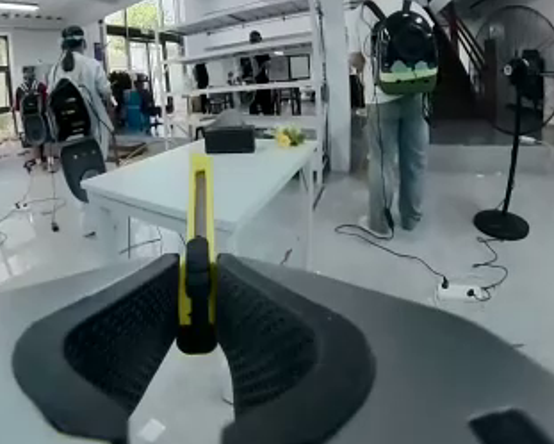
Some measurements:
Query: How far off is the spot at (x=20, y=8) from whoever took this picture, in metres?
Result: About 1.791 metres
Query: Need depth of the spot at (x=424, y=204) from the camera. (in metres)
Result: About 2.319 metres
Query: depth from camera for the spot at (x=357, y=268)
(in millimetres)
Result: About 1689 millimetres
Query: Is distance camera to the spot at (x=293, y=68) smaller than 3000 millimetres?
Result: No
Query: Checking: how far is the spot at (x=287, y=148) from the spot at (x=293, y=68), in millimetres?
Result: About 3878 millimetres
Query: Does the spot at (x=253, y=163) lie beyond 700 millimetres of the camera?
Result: Yes
